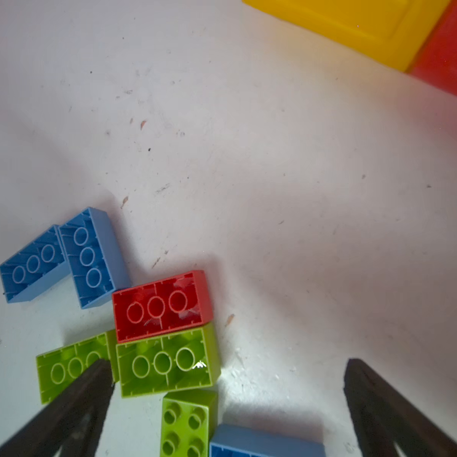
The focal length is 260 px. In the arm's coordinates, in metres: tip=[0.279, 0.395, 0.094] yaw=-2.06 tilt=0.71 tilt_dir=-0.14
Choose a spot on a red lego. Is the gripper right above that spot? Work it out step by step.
Red lego: at (162, 305)
Going straight down, the gripper lands at: (257, 330)
Offset right in the image ≈ -0.063 m
Offset up in the image ≈ 0.015 m
Image right, in the arm's axes = (cos(yaw), sin(yaw)) = (cos(-2.06), sin(-2.06)) = (-0.470, -0.883)
Image up, in the arm's axes = (-sin(yaw), cos(yaw)) = (0.883, -0.470)
Move = offset right × image right + offset up × image up = -0.063 × (-0.470, -0.883) + 0.015 × (0.883, -0.470) = (0.043, 0.049) m
Goal = tip + move = (0.279, 0.395) + (0.043, 0.049) = (0.322, 0.444) m
Distance to move = √(0.043² + 0.049²) = 0.065 m
Lined up (within 0.02 m)? 0.065 ≥ 0.02, so no
